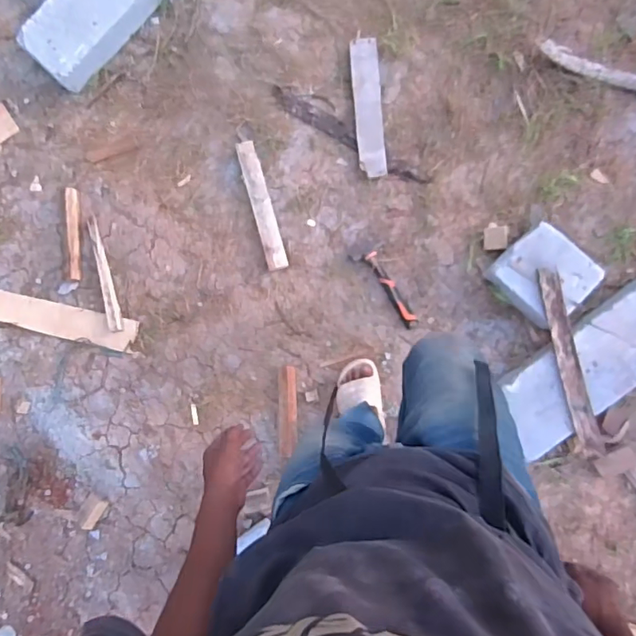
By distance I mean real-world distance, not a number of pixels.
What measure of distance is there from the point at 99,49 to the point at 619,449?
6.024 feet

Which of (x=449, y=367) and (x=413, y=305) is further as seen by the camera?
(x=413, y=305)

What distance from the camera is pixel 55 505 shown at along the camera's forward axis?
4.990ft

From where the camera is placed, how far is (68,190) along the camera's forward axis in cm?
153.2

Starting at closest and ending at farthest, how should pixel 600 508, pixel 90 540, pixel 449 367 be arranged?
1. pixel 449 367
2. pixel 600 508
3. pixel 90 540

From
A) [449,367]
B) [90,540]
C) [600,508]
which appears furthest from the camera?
[90,540]

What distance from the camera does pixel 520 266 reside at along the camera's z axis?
1.338m

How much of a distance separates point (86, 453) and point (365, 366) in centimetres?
86.4

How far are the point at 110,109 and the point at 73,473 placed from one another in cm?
108.9

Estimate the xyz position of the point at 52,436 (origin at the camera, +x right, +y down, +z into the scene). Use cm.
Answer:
(-79.0, 35.2, 154.1)

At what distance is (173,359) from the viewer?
1.530m

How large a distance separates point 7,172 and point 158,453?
0.976m

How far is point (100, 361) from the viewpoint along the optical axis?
154.7 centimetres

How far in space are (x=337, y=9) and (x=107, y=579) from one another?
5.880ft

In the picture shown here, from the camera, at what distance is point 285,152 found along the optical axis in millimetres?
1506

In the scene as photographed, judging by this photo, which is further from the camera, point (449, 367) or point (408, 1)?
point (408, 1)

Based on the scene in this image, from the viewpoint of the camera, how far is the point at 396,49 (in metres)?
1.506

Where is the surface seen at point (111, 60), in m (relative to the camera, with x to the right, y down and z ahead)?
(-0.621, -0.777, 1.562)

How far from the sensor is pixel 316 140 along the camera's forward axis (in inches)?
59.69

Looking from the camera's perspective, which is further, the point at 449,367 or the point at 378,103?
the point at 378,103

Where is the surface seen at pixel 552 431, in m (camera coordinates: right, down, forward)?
(0.603, 0.292, 1.331)

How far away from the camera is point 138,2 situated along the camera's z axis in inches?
59.40

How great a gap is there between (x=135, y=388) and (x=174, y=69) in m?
0.959
